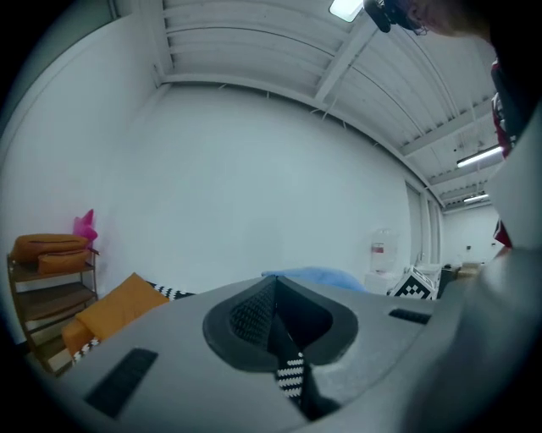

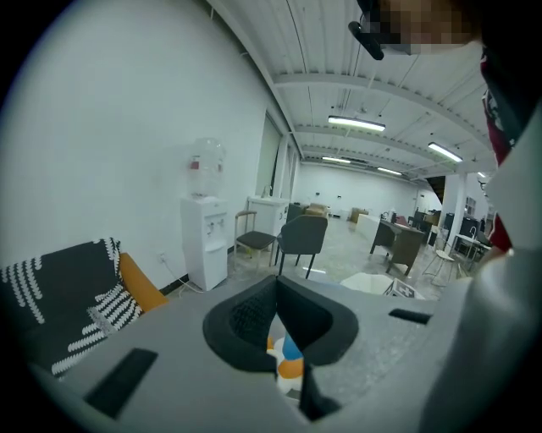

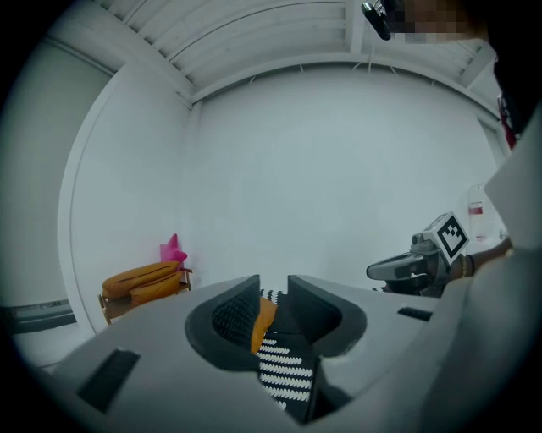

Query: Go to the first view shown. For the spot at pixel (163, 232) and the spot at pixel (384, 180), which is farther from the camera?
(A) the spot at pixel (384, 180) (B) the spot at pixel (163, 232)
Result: (A)
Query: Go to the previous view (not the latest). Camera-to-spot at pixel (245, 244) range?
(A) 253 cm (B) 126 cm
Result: (B)
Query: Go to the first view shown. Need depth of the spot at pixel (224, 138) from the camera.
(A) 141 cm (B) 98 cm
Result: (B)
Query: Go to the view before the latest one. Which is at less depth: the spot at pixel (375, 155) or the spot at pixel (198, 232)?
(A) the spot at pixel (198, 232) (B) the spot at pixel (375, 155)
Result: (A)
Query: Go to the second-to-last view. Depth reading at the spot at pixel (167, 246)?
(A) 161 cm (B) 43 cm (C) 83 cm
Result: (C)
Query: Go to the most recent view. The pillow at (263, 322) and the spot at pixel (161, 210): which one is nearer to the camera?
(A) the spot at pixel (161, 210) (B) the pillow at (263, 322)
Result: (B)
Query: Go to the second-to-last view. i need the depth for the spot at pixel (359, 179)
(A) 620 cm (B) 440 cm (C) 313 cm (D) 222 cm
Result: (B)
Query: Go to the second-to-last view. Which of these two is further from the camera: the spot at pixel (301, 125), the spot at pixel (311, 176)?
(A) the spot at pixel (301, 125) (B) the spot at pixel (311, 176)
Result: (B)
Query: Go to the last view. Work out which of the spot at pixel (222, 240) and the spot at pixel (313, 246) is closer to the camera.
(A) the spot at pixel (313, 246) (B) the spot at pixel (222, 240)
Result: (A)
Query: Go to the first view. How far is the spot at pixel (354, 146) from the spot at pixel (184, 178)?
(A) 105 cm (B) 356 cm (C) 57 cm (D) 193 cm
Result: (D)
